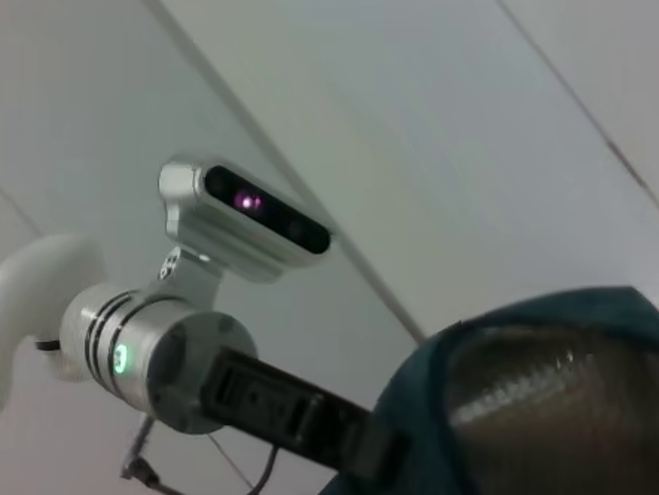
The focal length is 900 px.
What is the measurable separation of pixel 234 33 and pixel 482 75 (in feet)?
1.472

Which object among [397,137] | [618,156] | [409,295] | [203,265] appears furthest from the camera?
[409,295]

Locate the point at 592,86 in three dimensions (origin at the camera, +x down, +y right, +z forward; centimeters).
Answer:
(-11.0, 18.0, 62.0)

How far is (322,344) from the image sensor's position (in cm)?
134.4

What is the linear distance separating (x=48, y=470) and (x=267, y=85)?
2.124ft

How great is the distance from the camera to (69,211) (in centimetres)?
125.2

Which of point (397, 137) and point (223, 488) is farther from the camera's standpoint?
point (223, 488)

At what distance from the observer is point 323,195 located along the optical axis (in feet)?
4.048

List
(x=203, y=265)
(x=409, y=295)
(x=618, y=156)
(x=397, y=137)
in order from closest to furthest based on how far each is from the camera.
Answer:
(x=203, y=265) → (x=618, y=156) → (x=397, y=137) → (x=409, y=295)

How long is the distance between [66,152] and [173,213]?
2.939ft

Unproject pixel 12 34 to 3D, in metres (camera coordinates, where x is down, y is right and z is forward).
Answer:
(-0.290, -0.431, 1.213)

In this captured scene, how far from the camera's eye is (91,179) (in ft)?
4.106

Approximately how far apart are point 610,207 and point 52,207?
2.665 ft

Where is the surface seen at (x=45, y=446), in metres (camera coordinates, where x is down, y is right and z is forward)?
(0.286, -0.408, 1.303)

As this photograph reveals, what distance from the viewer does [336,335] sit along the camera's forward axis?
53.02 inches

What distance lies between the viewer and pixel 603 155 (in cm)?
66.6

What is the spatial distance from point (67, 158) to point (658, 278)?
2.707 feet

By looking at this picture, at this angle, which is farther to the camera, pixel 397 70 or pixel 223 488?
pixel 223 488

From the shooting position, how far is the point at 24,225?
1.241 meters

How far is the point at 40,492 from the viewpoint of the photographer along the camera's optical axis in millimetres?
1309

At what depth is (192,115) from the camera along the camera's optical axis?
4.144ft

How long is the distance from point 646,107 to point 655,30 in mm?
69

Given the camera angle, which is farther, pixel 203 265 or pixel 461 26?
pixel 461 26
